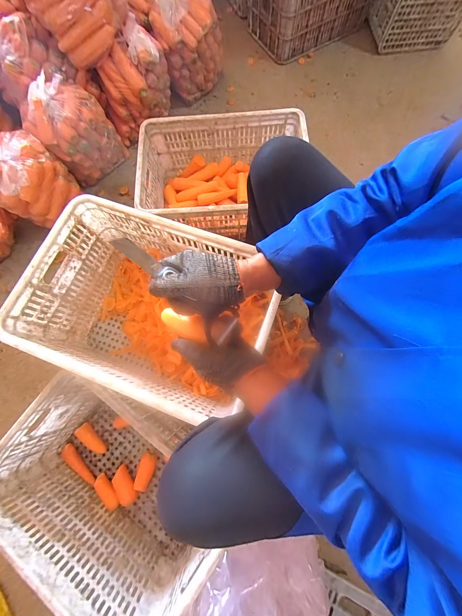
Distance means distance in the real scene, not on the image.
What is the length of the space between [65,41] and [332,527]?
1488 mm

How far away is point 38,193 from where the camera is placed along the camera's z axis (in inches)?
31.44

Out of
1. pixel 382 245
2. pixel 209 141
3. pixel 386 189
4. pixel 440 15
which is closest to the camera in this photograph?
pixel 382 245

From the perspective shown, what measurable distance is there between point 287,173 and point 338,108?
1.018m

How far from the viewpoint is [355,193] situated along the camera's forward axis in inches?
12.05

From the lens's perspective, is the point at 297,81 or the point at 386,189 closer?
the point at 386,189

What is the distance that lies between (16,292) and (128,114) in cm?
88.7

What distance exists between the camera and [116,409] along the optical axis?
0.544 metres

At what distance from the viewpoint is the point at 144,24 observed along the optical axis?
960 millimetres

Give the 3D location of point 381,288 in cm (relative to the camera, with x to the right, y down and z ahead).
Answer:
(14.2, -1.9, 22.5)

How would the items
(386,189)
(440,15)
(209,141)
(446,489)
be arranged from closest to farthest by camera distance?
(446,489) < (386,189) < (209,141) < (440,15)

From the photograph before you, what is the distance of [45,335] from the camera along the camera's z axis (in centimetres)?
68.4

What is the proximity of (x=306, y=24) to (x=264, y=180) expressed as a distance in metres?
1.276

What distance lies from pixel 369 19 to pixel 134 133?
136.9 centimetres

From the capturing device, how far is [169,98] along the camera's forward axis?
106.7 centimetres

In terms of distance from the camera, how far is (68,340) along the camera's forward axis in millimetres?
764

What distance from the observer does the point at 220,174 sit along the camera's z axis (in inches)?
34.72

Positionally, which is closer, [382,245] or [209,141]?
[382,245]

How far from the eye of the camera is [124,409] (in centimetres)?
54.8

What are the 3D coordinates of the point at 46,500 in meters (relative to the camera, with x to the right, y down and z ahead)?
(-0.483, 0.502, 0.620)

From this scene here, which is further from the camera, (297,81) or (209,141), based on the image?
(297,81)

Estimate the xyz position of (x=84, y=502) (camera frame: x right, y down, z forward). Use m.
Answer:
(-0.420, 0.557, 0.680)

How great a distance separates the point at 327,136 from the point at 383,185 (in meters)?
0.964
